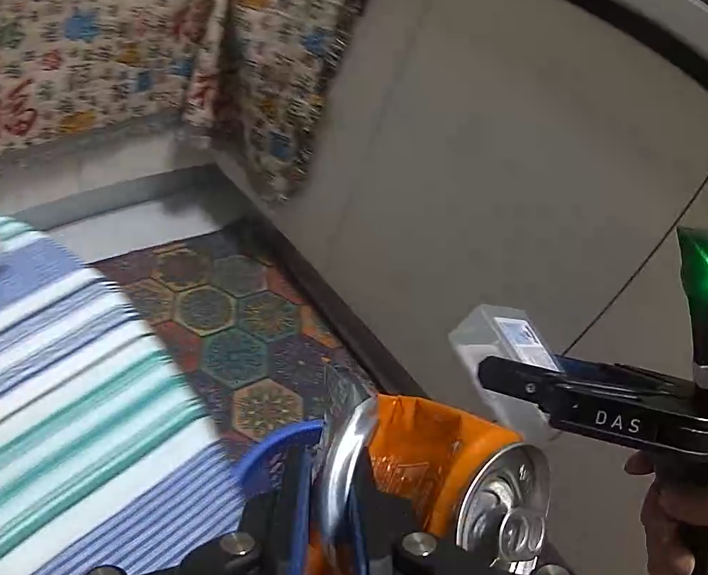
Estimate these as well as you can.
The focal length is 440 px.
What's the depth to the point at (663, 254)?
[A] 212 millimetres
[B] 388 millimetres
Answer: [B] 388 millimetres
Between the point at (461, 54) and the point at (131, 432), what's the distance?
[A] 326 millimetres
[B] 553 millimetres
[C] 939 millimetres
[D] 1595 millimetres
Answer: [B] 553 millimetres
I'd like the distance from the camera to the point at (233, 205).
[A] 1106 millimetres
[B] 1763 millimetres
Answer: [A] 1106 millimetres
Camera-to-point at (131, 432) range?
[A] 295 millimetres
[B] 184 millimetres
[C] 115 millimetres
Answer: [B] 184 millimetres
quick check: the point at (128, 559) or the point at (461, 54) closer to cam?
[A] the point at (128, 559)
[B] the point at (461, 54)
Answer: [A] the point at (128, 559)
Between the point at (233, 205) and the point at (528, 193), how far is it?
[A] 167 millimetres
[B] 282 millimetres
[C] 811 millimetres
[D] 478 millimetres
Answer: [C] 811 millimetres
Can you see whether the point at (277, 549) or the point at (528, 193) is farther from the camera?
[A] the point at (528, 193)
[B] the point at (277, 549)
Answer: [A] the point at (528, 193)
